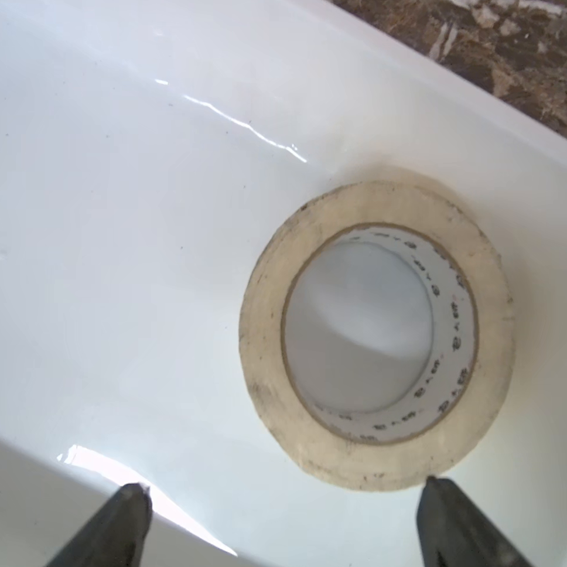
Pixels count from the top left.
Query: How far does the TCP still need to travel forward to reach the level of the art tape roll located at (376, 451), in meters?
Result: 0.045 m
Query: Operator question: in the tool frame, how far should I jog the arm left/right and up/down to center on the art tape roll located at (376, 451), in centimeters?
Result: right: 3.4 cm / down: 3.5 cm
